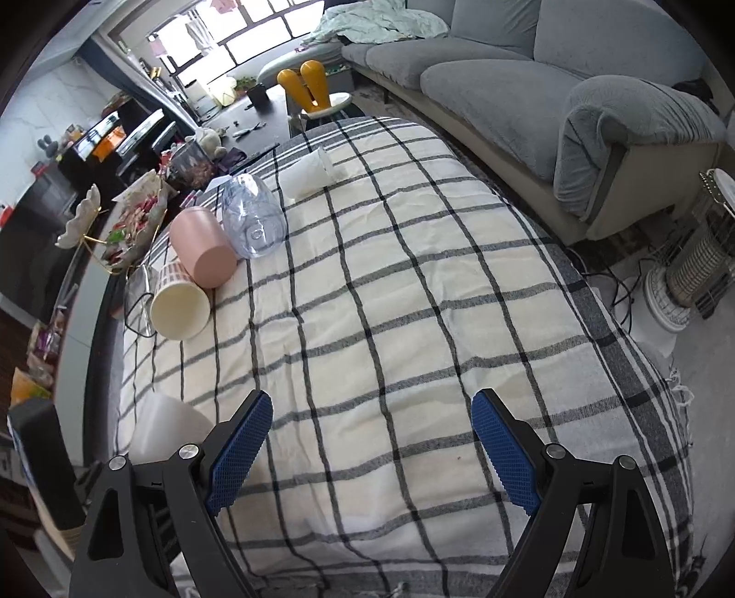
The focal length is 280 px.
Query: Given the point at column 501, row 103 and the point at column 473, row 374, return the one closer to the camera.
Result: It looks like the point at column 473, row 374 is nearer.
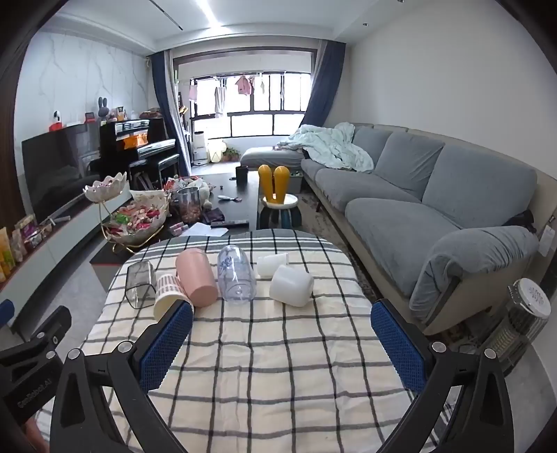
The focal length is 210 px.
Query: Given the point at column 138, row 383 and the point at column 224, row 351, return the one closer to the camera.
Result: It looks like the point at column 138, row 383 is nearer.
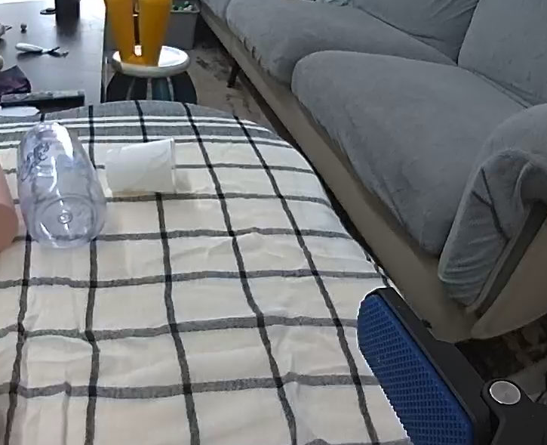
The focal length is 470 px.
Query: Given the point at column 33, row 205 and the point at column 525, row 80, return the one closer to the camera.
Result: It looks like the point at column 33, row 205 is nearer.
